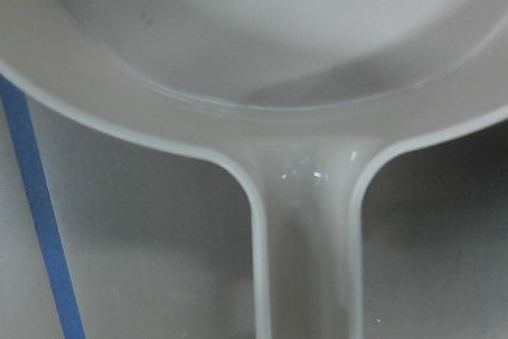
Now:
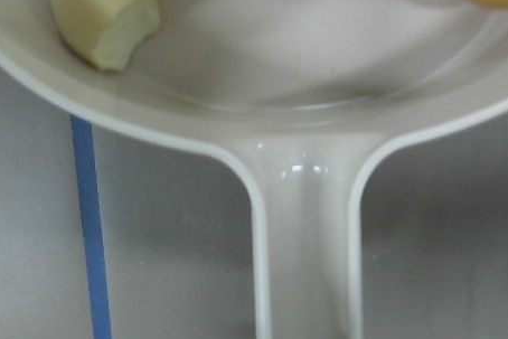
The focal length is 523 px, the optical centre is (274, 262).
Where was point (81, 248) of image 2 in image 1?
[63, 338]
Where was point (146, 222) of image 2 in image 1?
[129, 305]
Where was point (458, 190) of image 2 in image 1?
[466, 248]
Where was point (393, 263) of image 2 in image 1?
[400, 326]
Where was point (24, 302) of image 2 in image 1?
out of view
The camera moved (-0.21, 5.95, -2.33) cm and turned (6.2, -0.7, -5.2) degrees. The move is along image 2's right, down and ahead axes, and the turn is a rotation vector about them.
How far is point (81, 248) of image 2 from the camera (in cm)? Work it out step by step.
Same point in image 1: (63, 338)
Lens distortion: small
With the camera's turn undone = (63, 338) rotated by (-6.2, 0.7, 5.2) degrees = (58, 377)
Disparity in y = 377 - 248 = 129 px
Pixels from centre = 377 - 262 = 115 px
Depth = (focal length * move down - pixels from centre * move ahead) / disparity = (523 * 5.95 - 115 * (-2.33)) / 129 = (3111.85 - (-267.95)) / 129 = 3379.8 / 129 = 26.2 cm
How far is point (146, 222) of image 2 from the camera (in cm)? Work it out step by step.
Same point in image 1: (129, 305)
Lens distortion: small
With the camera's turn undone = (129, 305) rotated by (-6.2, 0.7, 5.2) degrees = (128, 349)
Disparity in y = 349 - 222 = 127 px
Pixels from centre = 349 - 262 = 87 px
Depth = (focal length * move down - pixels from centre * move ahead) / disparity = (523 * 5.95 - 87 * (-2.33)) / 127 = (3111.85 - (-202.71)) / 127 = 3314.56 / 127 = 26.1 cm
